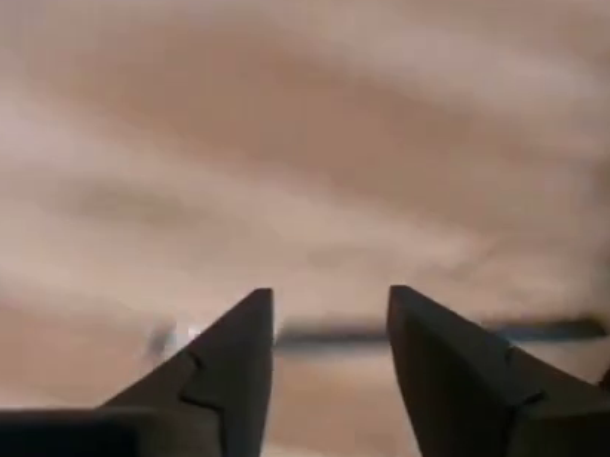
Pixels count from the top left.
Say the depth of the spot at pixel (440,377). (Unit: centimetres) No need to be exact.
Roughly 8 cm.
Depth estimate for the spot at pixel (535,31), please. (Unit: centimetres) No need to be exact.
Roughly 11 cm.
the depth at the thin dark brush at (551,331)? (Unit: centimetres) No need to be exact.
Roughly 14 cm.
Looking at this photo, is the spot at pixel (161,97) or the spot at pixel (426,386) farther from where the picture was taken?
The spot at pixel (161,97).
Tell which is farther away: the spot at pixel (319,414) or the spot at pixel (321,129).
The spot at pixel (319,414).
What's the range from the camera to the spot at pixel (144,252)? (Unit: centimetres) No need to be exact.
Roughly 13 cm.
